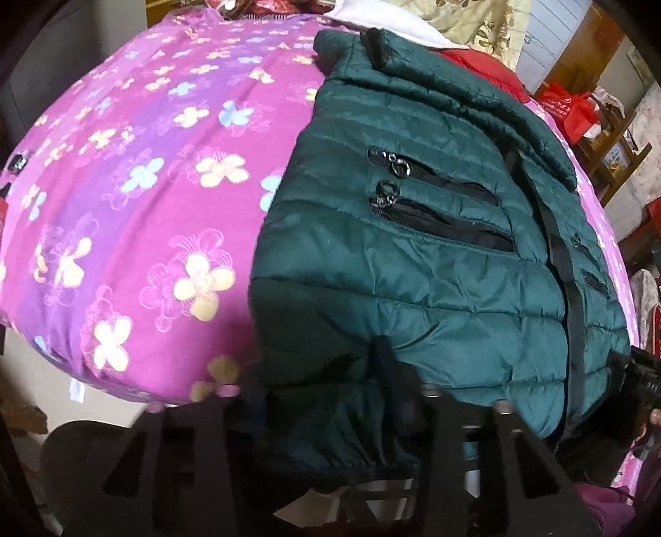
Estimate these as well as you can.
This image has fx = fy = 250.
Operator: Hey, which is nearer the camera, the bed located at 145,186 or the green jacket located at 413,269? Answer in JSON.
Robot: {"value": "green jacket"}
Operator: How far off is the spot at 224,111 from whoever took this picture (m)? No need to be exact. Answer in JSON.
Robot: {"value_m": 0.19}
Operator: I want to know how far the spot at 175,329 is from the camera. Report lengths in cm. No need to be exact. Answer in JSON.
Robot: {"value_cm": 12}
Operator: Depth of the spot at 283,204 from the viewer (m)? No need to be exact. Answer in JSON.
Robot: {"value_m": 0.12}
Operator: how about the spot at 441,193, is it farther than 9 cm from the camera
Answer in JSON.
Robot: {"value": true}
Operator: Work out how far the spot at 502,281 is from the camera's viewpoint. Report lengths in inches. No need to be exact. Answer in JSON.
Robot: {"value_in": 5}
